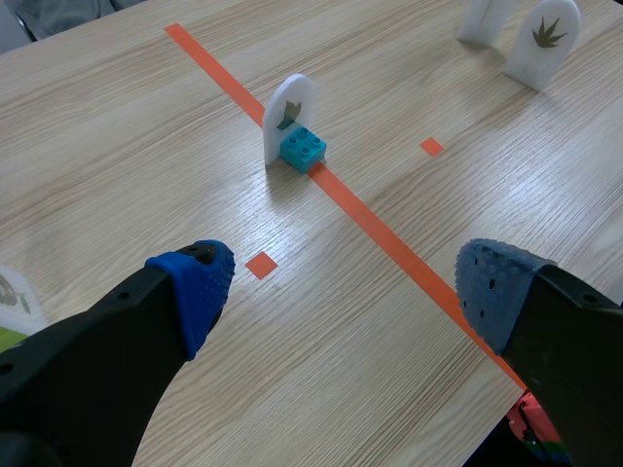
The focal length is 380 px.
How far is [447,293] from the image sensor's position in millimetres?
319

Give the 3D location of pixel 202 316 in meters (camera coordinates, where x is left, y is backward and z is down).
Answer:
(0.032, -0.109, 0.021)

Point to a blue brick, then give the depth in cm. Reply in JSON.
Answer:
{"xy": [303, 149], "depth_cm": 35.3}

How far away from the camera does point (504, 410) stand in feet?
0.913

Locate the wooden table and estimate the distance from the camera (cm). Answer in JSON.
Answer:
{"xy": [127, 146], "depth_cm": 37.2}

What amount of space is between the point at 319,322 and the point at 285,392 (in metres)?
0.058

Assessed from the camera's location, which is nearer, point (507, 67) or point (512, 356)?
point (512, 356)

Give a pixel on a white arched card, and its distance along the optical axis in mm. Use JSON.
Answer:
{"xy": [289, 105], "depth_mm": 329}

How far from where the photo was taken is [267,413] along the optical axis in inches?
10.66

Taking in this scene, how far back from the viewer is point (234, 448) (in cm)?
26.0

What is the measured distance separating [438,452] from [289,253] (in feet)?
0.610

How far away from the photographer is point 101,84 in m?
0.407

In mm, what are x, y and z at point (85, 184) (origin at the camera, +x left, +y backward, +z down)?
(212, -350, -53)

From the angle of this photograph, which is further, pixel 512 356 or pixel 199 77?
pixel 199 77

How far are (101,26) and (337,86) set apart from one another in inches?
11.46

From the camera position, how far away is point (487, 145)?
396 mm

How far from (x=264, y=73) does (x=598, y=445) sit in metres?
0.436

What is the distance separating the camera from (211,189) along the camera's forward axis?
35.4cm

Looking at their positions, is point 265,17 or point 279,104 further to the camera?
point 265,17

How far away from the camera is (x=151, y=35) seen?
44.7cm
